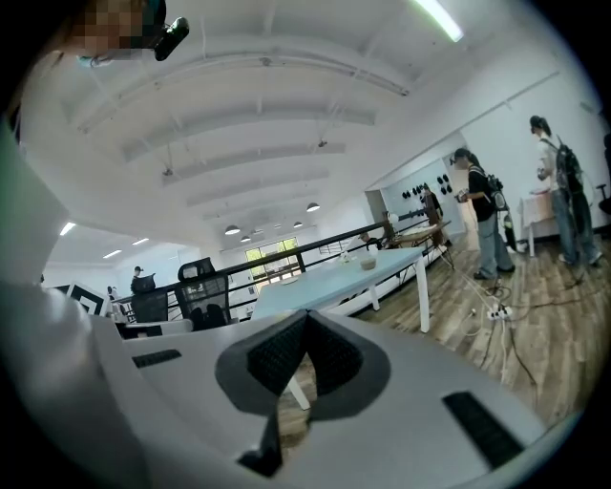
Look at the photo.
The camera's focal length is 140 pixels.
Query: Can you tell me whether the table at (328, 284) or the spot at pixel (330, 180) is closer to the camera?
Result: the table at (328, 284)
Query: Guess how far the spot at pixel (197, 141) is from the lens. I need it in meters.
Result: roughly 2.288 meters
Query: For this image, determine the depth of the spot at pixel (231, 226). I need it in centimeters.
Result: roughly 452.5 centimeters
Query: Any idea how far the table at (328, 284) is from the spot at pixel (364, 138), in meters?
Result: roughly 4.425 meters
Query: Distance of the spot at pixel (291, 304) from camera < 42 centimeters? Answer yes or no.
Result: no
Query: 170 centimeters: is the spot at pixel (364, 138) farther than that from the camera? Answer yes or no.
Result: yes
